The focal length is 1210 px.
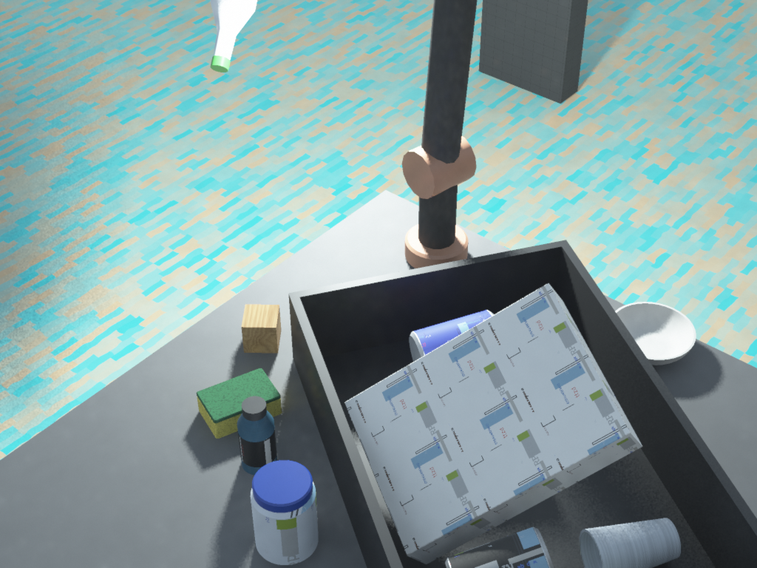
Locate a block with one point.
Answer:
(261, 328)

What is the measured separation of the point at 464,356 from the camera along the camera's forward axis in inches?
55.95

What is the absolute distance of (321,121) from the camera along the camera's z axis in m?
3.28

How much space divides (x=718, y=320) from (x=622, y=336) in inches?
46.98

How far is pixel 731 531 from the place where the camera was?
53.06 inches

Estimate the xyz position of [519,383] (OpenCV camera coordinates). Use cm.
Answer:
(16.1, 11.4, 138.0)

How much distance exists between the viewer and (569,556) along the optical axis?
141.7 cm

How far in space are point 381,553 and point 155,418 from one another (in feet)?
1.43

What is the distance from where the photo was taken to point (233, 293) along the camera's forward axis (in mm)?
2725

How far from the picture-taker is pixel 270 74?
347.9cm

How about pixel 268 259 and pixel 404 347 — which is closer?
pixel 404 347

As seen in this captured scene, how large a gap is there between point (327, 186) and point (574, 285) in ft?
4.80

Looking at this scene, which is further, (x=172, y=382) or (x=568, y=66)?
(x=568, y=66)

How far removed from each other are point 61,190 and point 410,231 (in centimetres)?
146.8

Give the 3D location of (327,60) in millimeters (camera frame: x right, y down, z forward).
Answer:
(-149, -656, 3541)

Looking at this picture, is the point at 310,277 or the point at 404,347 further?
the point at 310,277

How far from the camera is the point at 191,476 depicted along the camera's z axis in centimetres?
151.8

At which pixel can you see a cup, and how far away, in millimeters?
[630, 544], 1356 millimeters

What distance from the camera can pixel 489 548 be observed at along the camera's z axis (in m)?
1.33
